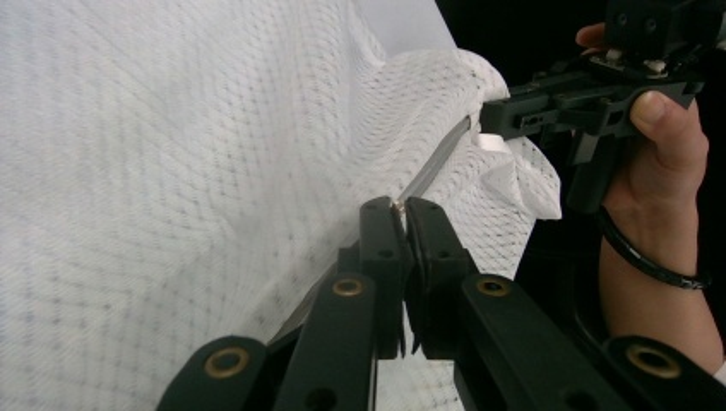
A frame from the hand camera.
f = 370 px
<question>Range to the spot at (69, 350) in m? Leave out the unit.</question>
<answer>0.112</answer>
<question>More than 0.067 m between the camera and the spot at (288, 302)?</question>
<answer>yes</answer>
<question>i need the depth for the spot at (226, 293)
Answer in m. Leave out the unit.</question>
<answer>0.134</answer>
<question>From this vantage point, how far off is the spot at (629, 48) in m? Leave out the unit.</question>
<answer>0.186</answer>
<question>Can you tell how far the spot at (84, 103) is from the camera in m? Leave out the unit.</question>
<answer>0.135</answer>
<question>Find the distance between the spot at (288, 302) and the spot at (69, 350). Answer in m. Leave out the unit.</question>
<answer>0.066</answer>
